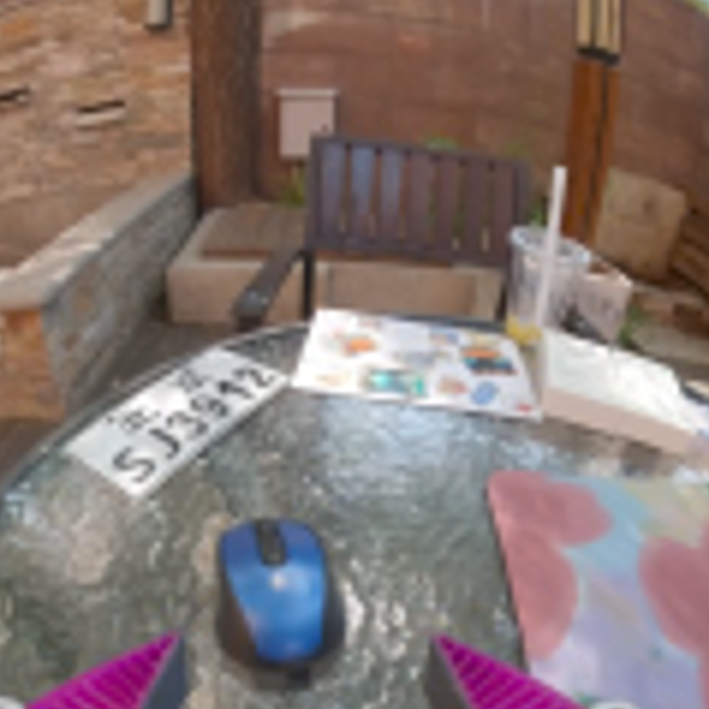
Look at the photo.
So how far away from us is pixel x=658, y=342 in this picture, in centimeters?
Pixel x=658, y=342 sits about 253.8 cm away.
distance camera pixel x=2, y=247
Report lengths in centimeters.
It's about 292.9 cm away.
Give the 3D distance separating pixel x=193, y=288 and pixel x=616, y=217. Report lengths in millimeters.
Somewhere around 2736 mm.
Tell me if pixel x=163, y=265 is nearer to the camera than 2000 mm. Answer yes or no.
no
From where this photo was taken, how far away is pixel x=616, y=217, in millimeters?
Depth: 3120 mm.
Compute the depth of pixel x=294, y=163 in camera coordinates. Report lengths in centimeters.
Somewhere near 304.2 cm.
